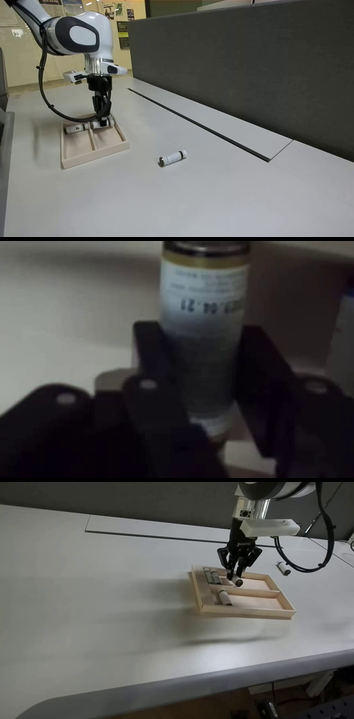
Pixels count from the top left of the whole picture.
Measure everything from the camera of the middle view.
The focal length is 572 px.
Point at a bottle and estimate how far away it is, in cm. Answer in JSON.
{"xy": [206, 297], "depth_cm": 15.3}
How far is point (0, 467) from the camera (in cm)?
9.8
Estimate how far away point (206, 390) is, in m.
0.160
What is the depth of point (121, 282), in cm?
19.4
